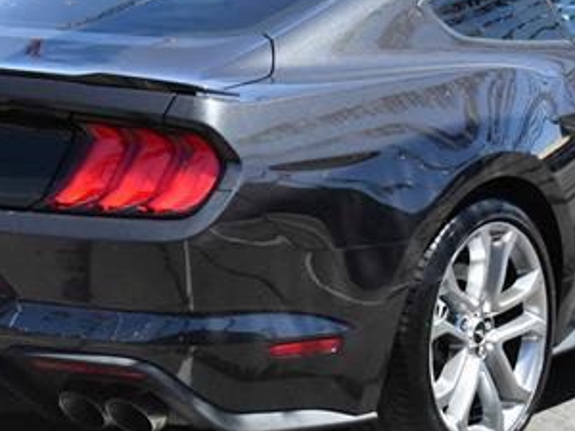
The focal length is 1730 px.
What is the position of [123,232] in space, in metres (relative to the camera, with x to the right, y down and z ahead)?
(-0.39, 0.04, 4.10)

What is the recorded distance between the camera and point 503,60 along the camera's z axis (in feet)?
16.3

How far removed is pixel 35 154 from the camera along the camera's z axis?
4.26m

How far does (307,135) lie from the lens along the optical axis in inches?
169

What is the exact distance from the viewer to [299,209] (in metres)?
4.22

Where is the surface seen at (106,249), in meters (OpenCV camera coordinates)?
(-0.43, 0.08, 4.11)

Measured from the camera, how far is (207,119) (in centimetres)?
410

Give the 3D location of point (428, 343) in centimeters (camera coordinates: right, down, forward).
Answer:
(37, 34, 453)

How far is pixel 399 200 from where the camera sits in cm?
441

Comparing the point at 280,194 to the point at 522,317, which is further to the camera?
the point at 522,317

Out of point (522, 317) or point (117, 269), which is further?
point (522, 317)

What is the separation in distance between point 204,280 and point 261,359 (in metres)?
0.25

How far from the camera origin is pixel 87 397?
4173mm

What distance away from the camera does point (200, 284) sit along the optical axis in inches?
161

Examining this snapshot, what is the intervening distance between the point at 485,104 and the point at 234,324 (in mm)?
1080

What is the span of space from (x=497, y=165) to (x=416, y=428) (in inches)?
29.2

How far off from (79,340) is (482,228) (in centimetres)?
120

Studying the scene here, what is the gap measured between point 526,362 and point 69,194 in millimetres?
1527

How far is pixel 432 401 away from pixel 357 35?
1007 millimetres

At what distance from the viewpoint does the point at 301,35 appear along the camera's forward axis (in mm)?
4608
